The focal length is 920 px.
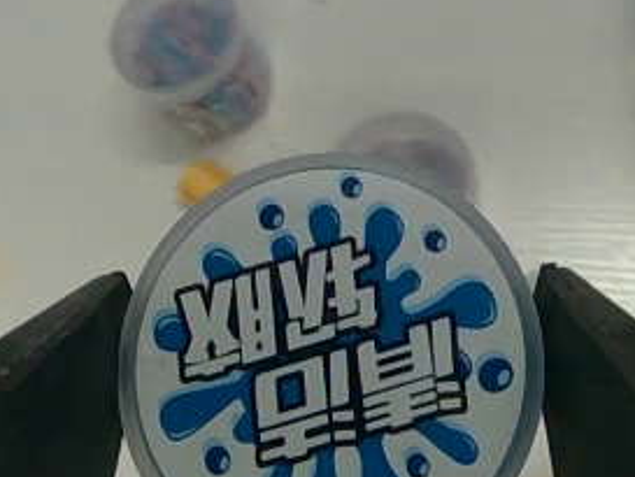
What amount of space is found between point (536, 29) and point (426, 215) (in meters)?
0.298

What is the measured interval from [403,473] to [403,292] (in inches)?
0.99

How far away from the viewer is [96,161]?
1.449ft

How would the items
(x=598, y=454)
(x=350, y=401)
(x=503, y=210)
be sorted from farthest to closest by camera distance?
(x=503, y=210) > (x=350, y=401) > (x=598, y=454)

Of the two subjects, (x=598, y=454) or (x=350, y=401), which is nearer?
(x=598, y=454)

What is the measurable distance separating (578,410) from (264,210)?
0.176 ft

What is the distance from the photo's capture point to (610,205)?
0.374m

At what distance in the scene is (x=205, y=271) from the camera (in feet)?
0.458

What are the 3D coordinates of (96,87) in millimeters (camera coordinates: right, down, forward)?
(-108, -75, 455)

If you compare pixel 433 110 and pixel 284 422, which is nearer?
pixel 284 422

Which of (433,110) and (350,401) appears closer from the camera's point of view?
(350,401)

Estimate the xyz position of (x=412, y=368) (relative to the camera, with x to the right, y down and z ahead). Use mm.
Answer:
(14, 18, 132)

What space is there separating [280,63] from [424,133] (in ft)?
0.307

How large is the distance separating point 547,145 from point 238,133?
0.141 metres

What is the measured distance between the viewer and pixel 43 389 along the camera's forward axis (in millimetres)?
108

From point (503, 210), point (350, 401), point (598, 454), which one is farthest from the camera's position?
point (503, 210)

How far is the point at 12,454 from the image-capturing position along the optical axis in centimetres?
10.0

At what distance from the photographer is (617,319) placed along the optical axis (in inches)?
4.64

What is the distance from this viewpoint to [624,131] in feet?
1.251

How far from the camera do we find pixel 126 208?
0.430 m

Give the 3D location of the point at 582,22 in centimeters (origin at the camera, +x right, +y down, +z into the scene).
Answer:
(11.9, -9.7, 40.2)

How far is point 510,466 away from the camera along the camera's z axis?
0.127 meters

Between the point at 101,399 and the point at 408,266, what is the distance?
0.154ft
